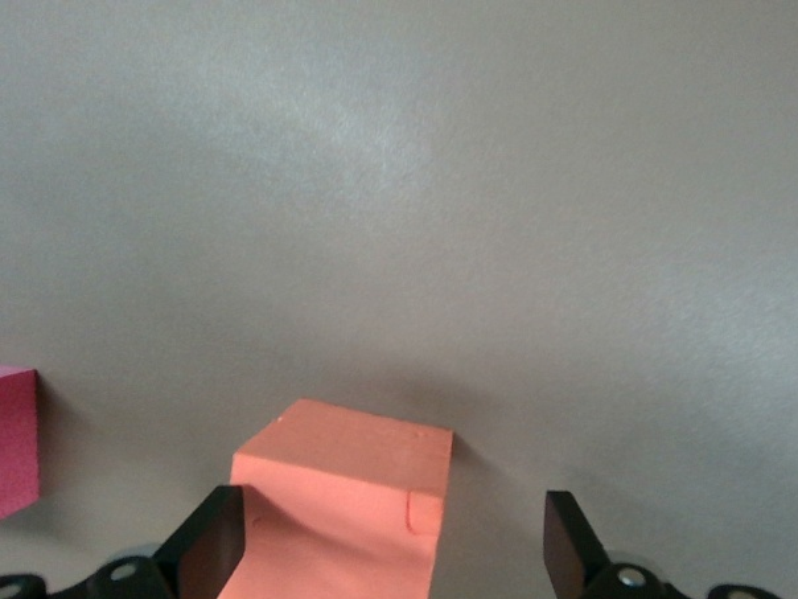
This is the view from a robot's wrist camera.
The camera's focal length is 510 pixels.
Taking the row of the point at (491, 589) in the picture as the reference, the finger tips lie above it.
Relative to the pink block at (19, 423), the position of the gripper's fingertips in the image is lower.
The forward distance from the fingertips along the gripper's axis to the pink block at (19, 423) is 1.9 inches.
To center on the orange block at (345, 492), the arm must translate left.
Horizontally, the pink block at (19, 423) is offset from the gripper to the left.
